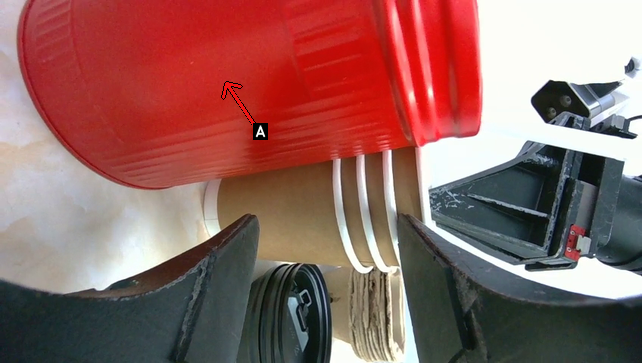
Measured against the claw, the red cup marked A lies left.
